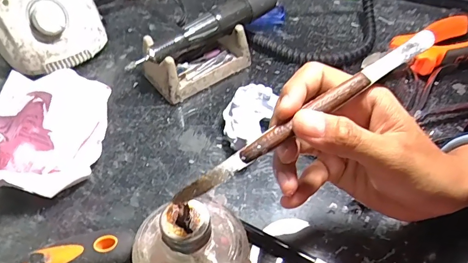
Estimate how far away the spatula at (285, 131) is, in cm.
20.3
